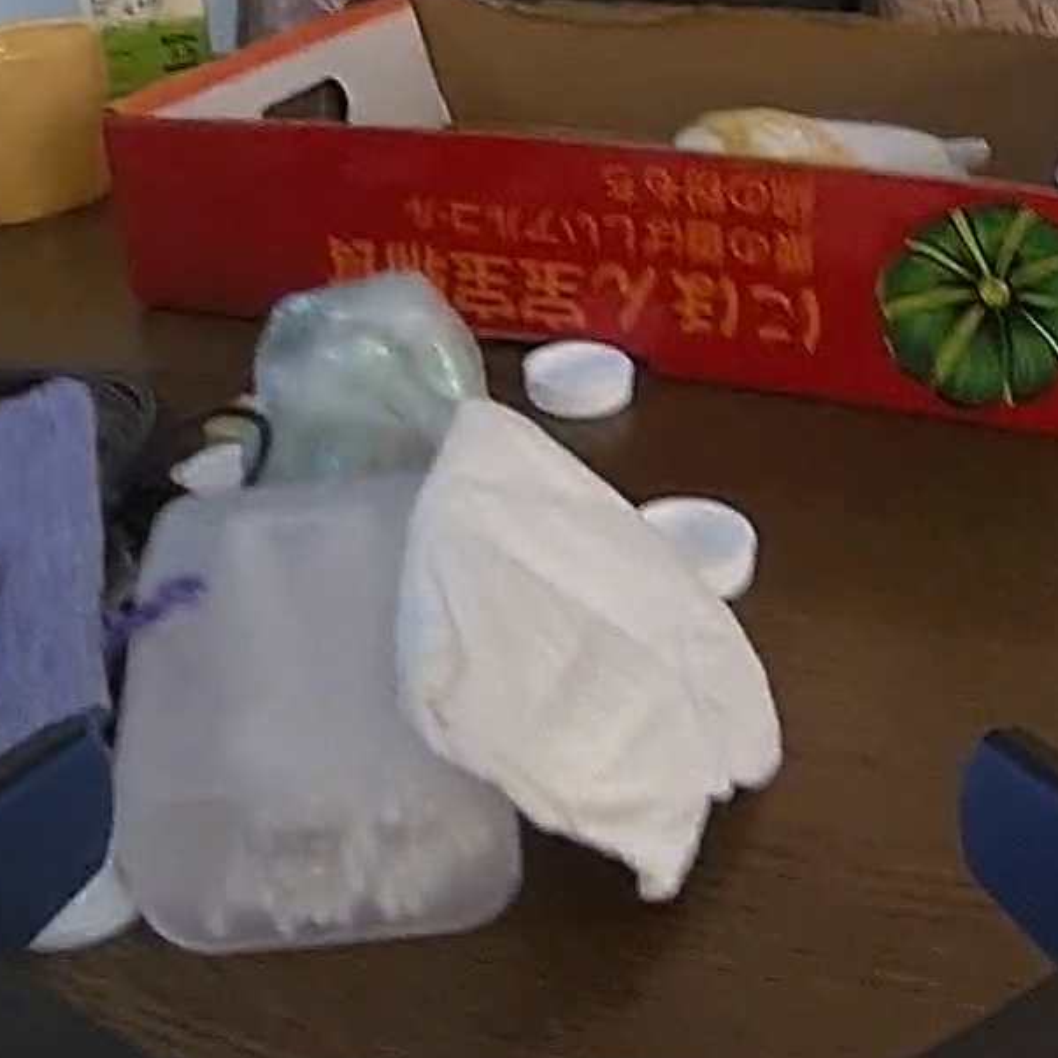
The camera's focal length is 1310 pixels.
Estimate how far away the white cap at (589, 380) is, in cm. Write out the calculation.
True size: about 3.1 cm
Opposite edges: (523, 380), (634, 380)
Size in pixels = 634 - 523 = 111 px
Depth = focal length * true size / size in pixels = 1310 * 3.1 / 111 = 36.6 cm
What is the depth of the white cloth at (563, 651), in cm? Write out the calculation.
True size: about 6.9 cm
Opposite edges: (411, 529), (734, 787)
Size in pixels = sqrt((734 - 411)^2 + (787 - 529)^2) = 413 px
Depth = focal length * true size / size in pixels = 1310 * 6.9 / 413 = 21.9 cm
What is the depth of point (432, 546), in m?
0.212
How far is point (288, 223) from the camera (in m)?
0.407
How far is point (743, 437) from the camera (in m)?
0.352
